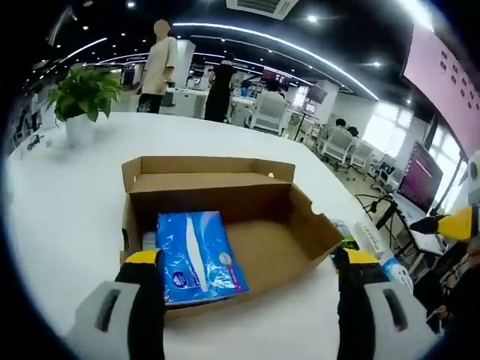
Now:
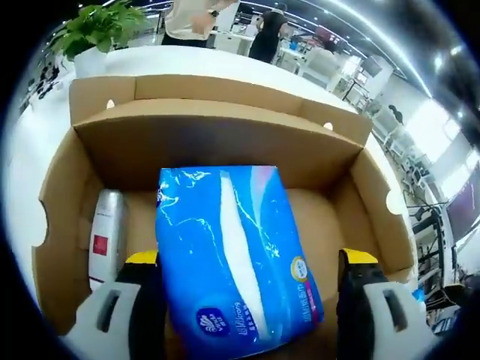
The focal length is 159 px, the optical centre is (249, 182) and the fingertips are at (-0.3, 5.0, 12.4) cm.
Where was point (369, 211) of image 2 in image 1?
[305, 218]
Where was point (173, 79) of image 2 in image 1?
[162, 159]
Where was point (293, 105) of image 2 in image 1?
[247, 165]
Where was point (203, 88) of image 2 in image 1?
[180, 164]
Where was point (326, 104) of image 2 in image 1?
[269, 160]
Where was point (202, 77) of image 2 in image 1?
[179, 157]
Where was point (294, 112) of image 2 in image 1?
[248, 170]
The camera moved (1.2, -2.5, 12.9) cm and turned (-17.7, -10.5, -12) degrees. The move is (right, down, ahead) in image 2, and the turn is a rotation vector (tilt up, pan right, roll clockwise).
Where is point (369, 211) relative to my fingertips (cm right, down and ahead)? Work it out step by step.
In image 1: (305, 218)
Lens distortion: too large to triangulate
Depth ≈ 13.9 cm
Right of the camera ≈ 13.5 cm
Down from the camera ≈ 3.2 cm
Offset = (right, down, depth) - fingertips = (13.5, 3.2, 13.9) - (-0.3, 5.0, 12.4) = (13.8, -1.8, 1.5) cm
Between the fingers? no
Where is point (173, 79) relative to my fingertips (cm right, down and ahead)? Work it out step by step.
In image 1: (162, 159)
Lens distortion: too large to triangulate
Depth ≈ 17.8 cm
Right of the camera ≈ -11.2 cm
Down from the camera ≈ -15.2 cm
Offset = (right, down, depth) - fingertips = (-11.2, -15.2, 17.8) - (-0.3, 5.0, 12.4) = (-10.9, -20.2, 5.4) cm
Between the fingers? no
